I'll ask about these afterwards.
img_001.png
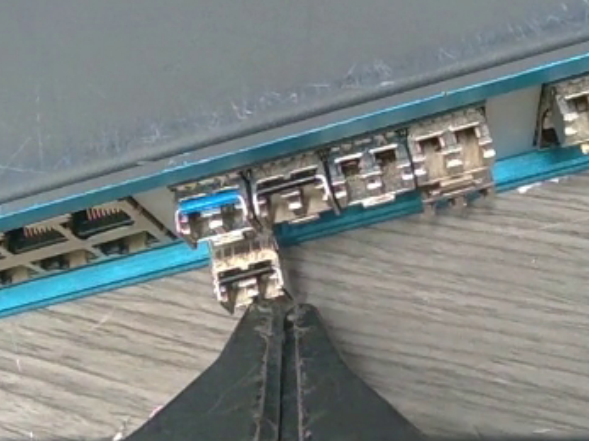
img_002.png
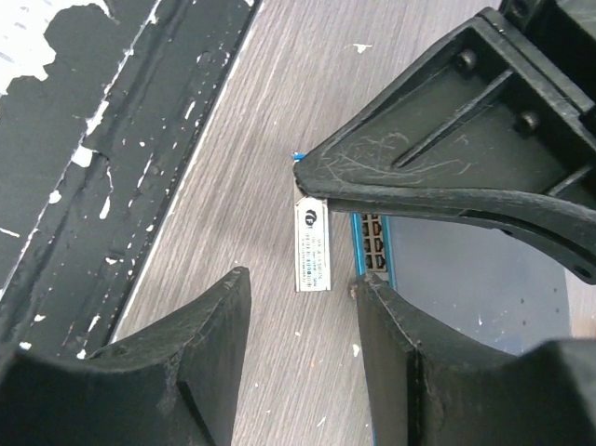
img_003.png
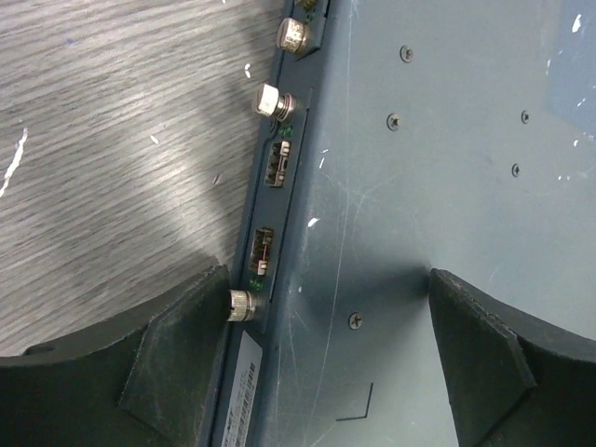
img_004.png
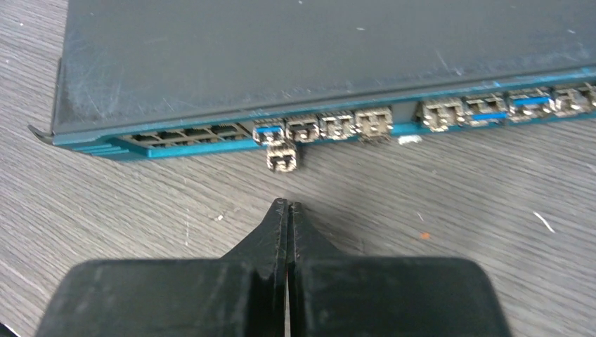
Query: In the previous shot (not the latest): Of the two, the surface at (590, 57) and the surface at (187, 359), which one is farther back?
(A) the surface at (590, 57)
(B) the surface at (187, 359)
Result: (A) the surface at (590, 57)
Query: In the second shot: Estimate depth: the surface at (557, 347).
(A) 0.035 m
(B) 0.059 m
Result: (A) 0.035 m
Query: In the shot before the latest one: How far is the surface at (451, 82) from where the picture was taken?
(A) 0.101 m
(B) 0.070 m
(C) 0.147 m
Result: (C) 0.147 m
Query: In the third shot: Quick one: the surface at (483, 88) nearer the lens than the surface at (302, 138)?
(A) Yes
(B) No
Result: (B) No
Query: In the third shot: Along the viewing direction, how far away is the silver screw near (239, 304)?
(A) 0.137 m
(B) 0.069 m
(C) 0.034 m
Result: (A) 0.137 m
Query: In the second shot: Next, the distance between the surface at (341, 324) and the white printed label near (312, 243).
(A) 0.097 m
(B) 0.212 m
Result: (B) 0.212 m
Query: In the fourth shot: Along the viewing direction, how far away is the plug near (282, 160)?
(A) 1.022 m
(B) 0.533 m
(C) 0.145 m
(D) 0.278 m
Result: (C) 0.145 m
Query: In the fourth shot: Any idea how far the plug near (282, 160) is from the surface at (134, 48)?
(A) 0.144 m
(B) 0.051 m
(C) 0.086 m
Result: (C) 0.086 m
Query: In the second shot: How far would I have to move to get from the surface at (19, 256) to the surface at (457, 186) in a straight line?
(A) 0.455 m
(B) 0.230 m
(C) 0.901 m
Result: (B) 0.230 m
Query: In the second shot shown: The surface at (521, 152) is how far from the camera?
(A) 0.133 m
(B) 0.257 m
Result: (A) 0.133 m
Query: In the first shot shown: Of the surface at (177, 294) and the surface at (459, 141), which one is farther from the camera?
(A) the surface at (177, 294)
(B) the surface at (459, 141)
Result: (A) the surface at (177, 294)
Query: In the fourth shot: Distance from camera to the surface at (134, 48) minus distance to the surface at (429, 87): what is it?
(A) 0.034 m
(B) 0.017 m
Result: (A) 0.034 m
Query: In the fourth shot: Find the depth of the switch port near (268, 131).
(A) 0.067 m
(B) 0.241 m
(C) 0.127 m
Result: (C) 0.127 m
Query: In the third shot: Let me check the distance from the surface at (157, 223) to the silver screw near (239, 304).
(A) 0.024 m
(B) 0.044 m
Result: (B) 0.044 m
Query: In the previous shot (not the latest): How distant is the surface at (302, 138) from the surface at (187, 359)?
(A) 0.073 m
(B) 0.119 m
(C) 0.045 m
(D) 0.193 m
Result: (A) 0.073 m
